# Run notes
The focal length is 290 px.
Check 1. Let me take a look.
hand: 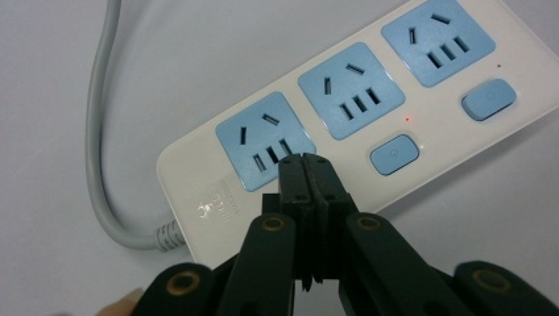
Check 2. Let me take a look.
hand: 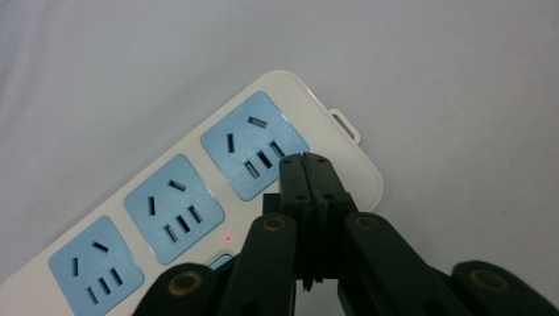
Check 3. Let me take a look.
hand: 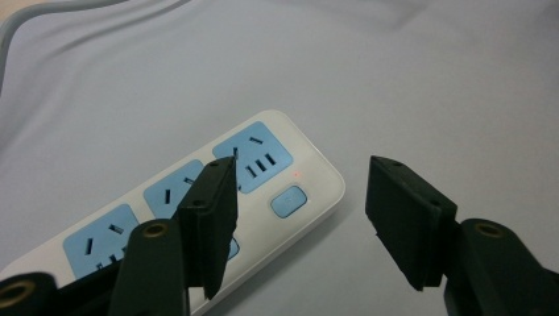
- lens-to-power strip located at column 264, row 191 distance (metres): 0.150
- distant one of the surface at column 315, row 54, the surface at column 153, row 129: surface at column 315, row 54
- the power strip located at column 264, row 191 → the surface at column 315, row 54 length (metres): 0.142
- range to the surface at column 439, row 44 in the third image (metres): 0.247
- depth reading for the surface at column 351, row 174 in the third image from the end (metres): 0.114
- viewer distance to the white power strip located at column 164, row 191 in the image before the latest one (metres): 0.119
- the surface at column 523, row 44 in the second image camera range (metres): 0.137
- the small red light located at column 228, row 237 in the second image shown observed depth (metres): 0.112
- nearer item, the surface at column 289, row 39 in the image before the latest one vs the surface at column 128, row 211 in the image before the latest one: surface at column 128, row 211 in the image before the latest one
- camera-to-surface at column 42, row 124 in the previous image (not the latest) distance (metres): 0.169
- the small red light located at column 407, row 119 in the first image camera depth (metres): 0.115
